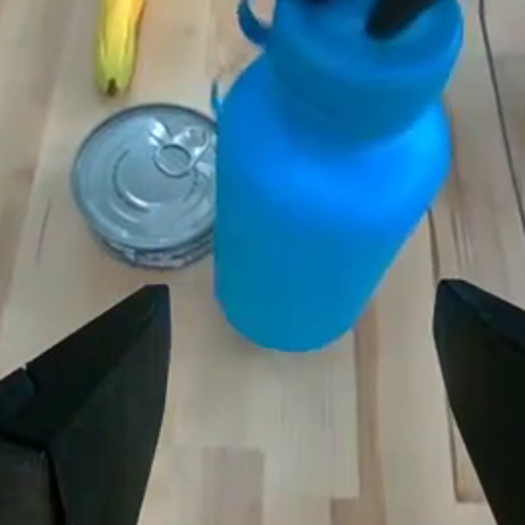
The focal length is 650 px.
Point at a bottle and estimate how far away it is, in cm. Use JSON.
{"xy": [329, 175], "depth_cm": 17.2}
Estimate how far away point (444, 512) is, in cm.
29.0
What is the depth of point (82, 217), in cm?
35.1
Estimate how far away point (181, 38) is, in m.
0.414
